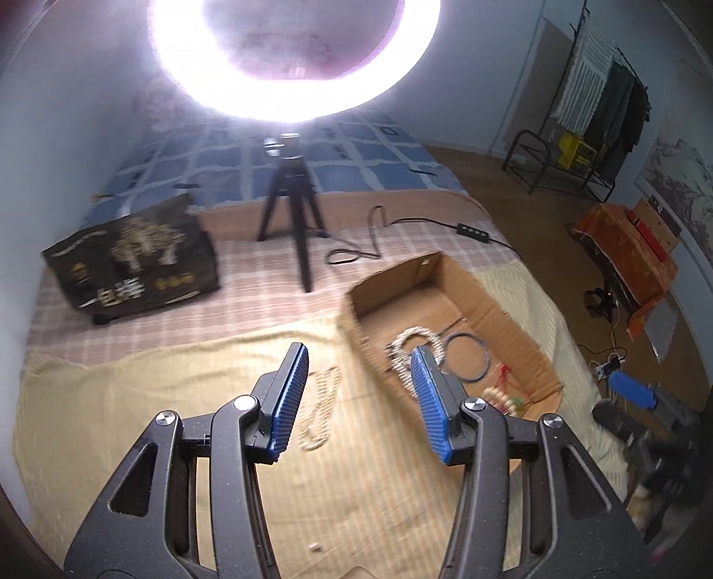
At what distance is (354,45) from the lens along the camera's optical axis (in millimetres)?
188

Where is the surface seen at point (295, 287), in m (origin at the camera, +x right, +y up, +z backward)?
(-0.084, -0.009, -0.369)

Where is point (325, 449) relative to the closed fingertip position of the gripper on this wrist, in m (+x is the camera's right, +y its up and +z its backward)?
(-0.032, -0.136, -0.110)

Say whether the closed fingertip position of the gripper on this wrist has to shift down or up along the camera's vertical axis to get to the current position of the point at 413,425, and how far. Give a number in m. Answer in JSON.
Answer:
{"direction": "down", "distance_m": 0.116}

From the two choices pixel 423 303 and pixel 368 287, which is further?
pixel 423 303

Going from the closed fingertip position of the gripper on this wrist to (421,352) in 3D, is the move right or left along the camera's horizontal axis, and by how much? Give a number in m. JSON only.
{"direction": "right", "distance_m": 0.027}

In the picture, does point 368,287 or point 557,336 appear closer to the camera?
point 368,287

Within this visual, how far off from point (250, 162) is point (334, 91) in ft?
1.500

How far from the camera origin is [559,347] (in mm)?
359

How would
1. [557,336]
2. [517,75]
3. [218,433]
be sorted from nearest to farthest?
[218,433] → [557,336] → [517,75]

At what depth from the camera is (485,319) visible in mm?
337

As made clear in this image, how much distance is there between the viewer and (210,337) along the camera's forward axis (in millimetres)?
296

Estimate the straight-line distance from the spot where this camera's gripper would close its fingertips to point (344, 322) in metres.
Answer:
0.172

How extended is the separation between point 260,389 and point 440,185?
2.218 feet

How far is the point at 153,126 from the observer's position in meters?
0.666

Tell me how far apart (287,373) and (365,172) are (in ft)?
2.018

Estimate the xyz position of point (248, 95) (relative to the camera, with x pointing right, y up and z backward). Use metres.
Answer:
(-0.101, 0.172, -0.196)

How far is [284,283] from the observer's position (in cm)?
37.0

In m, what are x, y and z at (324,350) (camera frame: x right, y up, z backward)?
(-0.038, -0.080, -0.311)

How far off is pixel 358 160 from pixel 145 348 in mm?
633

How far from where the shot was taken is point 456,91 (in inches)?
55.04

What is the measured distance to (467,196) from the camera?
24.29 inches

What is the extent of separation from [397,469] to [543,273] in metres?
1.135

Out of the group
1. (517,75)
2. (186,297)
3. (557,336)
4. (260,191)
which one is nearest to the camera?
(186,297)

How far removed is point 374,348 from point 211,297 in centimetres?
22.5

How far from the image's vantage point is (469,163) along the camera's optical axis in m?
1.641

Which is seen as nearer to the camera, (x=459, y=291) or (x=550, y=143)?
(x=459, y=291)
